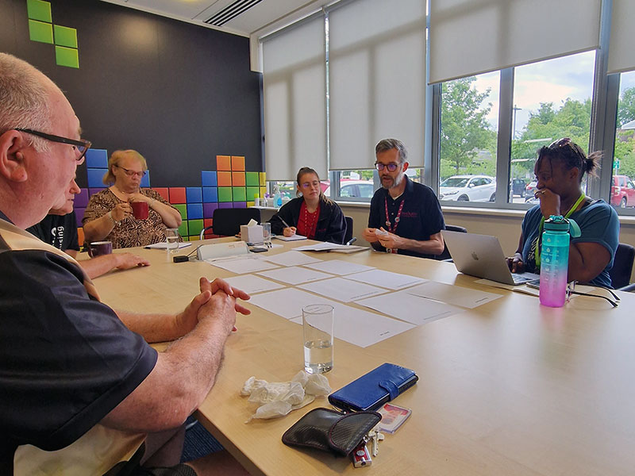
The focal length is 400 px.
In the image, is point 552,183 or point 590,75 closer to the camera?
point 552,183

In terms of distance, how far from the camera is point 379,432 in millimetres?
680

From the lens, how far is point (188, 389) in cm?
77

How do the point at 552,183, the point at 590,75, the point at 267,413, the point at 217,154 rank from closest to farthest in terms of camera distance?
the point at 267,413
the point at 552,183
the point at 590,75
the point at 217,154

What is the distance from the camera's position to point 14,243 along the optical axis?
0.65 meters

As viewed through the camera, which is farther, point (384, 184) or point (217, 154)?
point (217, 154)

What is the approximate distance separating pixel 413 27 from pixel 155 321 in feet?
12.3

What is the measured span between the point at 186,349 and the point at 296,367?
0.25 m

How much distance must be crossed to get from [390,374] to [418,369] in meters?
0.10

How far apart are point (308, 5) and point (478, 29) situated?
213cm

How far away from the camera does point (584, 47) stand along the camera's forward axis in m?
2.76

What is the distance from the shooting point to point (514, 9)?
10.2 feet

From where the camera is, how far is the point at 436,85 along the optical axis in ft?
12.6

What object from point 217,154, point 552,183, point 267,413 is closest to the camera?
point 267,413

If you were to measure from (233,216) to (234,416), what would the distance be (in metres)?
3.54

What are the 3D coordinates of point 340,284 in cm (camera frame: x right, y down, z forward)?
(10, 19, 165)

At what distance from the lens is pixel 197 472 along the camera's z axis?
93cm

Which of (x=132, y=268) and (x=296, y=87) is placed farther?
(x=296, y=87)

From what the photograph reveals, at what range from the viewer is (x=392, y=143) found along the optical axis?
2.76m

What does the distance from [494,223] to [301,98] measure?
3.03 m

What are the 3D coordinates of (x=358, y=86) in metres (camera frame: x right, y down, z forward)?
(0.45, -1.66, 4.41)

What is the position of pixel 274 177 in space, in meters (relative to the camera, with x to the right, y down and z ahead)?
(-0.62, -0.87, 5.72)

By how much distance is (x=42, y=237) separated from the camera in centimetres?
220
